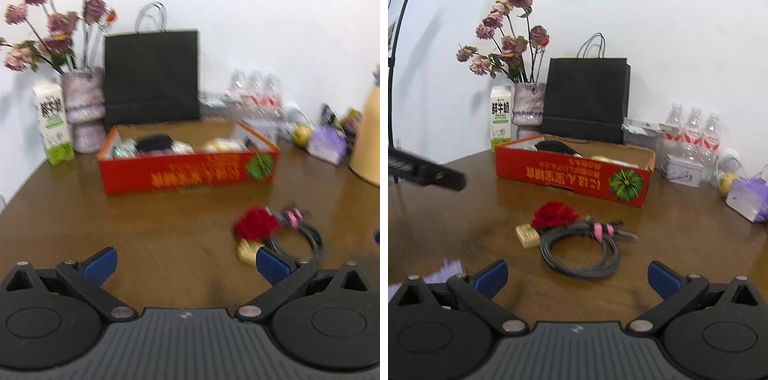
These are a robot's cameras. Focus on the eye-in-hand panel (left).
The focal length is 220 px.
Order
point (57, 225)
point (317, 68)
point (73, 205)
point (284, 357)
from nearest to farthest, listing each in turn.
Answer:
point (284, 357)
point (57, 225)
point (73, 205)
point (317, 68)

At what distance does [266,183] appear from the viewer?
1.344ft

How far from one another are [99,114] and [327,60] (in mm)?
864

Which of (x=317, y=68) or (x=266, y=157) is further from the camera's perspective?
(x=317, y=68)

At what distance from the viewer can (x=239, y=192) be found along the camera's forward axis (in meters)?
0.38

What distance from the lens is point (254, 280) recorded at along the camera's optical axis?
219 millimetres

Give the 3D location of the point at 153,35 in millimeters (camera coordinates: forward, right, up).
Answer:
(454, -91, 398)

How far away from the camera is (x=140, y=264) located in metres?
0.24

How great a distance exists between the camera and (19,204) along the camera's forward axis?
0.34 m

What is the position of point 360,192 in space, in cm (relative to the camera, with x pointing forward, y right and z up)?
(38.3, 38.7, -0.4)

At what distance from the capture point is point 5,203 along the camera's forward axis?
2.267 feet

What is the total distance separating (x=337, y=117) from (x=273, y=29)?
432 millimetres

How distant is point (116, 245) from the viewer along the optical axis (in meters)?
0.27

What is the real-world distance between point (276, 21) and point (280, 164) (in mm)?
532

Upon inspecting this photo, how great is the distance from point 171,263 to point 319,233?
20.5cm

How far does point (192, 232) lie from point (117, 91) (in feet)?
1.41

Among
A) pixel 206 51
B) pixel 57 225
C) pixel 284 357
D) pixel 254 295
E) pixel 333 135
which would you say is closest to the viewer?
pixel 284 357

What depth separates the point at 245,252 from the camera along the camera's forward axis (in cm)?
24.2

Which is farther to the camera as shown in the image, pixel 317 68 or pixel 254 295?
pixel 317 68

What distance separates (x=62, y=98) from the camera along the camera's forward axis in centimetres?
47.6

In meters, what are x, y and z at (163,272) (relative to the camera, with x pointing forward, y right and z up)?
(0.232, -0.030, -0.092)

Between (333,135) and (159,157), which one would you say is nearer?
(159,157)

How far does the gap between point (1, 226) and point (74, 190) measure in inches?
6.69
